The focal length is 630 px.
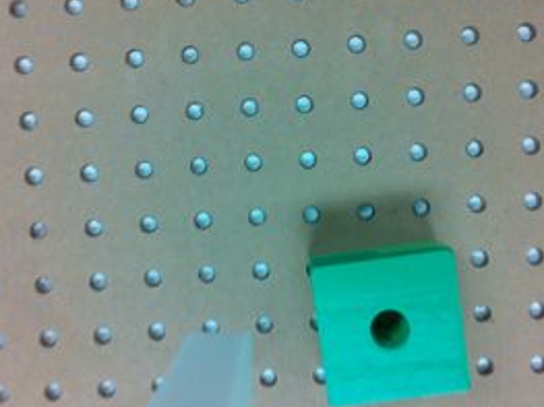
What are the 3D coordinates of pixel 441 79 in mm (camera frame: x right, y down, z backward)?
(77, -56, -285)

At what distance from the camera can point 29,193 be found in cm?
29.5

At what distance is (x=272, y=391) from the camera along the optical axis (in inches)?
11.82

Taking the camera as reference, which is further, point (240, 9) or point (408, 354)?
point (240, 9)

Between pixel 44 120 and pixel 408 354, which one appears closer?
pixel 408 354

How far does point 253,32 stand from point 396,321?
0.14 meters

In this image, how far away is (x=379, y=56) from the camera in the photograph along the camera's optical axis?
0.935 ft

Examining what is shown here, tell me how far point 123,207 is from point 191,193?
32mm

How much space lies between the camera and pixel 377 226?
292 millimetres

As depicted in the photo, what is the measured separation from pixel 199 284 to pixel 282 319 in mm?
42

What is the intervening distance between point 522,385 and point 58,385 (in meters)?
0.22

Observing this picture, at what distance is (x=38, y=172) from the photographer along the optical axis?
29.5 cm

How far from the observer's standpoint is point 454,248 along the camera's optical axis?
0.29m

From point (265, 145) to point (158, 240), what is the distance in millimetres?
67

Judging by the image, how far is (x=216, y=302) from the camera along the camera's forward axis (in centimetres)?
29.7

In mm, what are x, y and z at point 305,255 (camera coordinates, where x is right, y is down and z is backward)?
(15, 24, -294)

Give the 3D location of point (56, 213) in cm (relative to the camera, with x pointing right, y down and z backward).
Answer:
(-9.9, 0.5, -29.6)

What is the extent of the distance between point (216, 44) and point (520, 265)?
17.2 centimetres

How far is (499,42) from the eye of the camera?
283 mm

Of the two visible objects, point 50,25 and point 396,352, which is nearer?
point 396,352

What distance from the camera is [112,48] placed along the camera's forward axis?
28.8 cm
